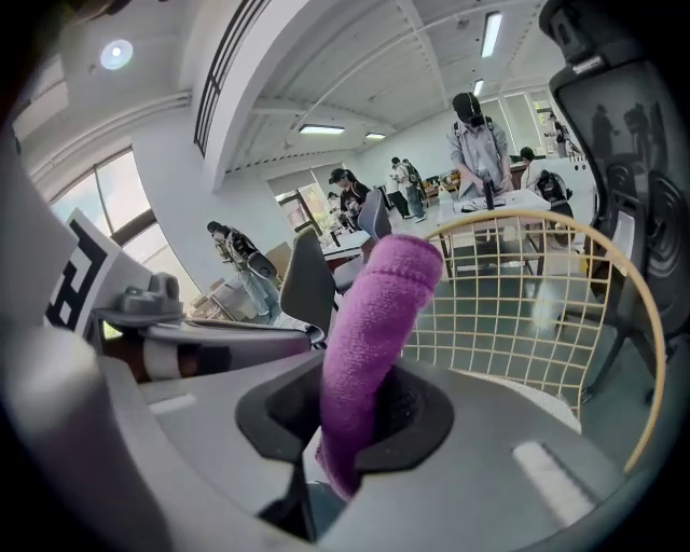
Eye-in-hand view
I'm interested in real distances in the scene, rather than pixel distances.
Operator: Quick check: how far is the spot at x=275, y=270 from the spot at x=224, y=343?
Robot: About 2.29m
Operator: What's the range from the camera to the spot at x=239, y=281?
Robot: About 2.47m
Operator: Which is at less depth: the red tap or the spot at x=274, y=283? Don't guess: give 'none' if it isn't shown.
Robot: none
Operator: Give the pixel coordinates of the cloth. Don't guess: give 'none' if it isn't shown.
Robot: x=377, y=313
